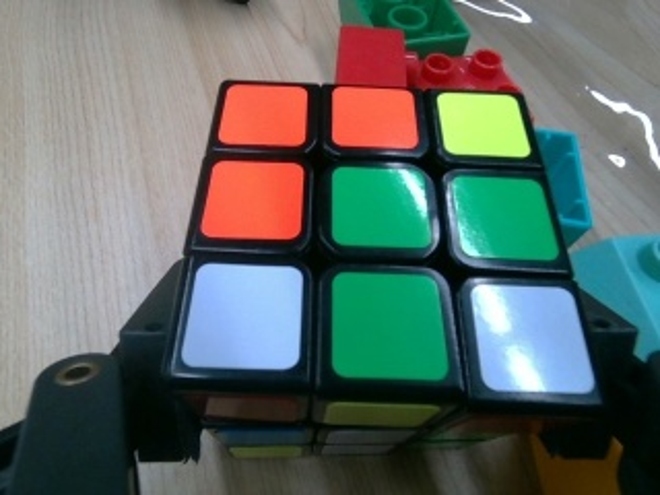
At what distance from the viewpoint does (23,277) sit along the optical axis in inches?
4.72

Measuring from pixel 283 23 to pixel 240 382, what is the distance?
0.538ft

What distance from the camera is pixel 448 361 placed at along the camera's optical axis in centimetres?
6.0

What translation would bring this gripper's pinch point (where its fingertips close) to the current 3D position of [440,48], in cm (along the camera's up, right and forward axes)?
(7.0, 3.0, 3.1)

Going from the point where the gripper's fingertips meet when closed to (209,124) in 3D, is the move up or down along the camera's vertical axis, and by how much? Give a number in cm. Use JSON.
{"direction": "up", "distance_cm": 4.8}

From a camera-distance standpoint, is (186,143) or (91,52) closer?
(186,143)

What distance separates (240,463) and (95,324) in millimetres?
52

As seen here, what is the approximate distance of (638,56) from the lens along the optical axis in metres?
0.180

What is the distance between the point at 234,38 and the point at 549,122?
122mm

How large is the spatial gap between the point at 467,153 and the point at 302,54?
0.376 feet

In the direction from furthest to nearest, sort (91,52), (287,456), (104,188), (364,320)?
(91,52)
(104,188)
(287,456)
(364,320)

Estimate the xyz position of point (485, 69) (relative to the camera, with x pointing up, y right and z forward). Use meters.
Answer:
(0.054, 0.047, 0.138)

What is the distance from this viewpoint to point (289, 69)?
6.57 inches

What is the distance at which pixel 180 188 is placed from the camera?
0.137 m

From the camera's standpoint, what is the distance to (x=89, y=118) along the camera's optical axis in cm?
15.0

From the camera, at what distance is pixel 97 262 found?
12.3 cm

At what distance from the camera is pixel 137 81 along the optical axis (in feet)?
0.524

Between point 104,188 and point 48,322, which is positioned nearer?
point 48,322

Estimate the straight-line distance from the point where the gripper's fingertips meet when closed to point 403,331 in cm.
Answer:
5.1

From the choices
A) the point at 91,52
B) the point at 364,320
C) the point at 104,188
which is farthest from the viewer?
the point at 91,52

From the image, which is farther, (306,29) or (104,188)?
(306,29)

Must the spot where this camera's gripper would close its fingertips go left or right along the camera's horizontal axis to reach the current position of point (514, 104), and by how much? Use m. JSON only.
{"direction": "right", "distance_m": 0.029}

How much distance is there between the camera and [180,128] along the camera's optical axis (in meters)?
0.149

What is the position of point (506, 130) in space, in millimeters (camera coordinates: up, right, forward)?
(21, 32, 82)

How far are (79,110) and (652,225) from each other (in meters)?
0.190

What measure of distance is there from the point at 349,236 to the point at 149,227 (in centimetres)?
8.2

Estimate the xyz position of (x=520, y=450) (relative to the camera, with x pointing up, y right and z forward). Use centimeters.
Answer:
(-4.7, 4.4, 10.5)
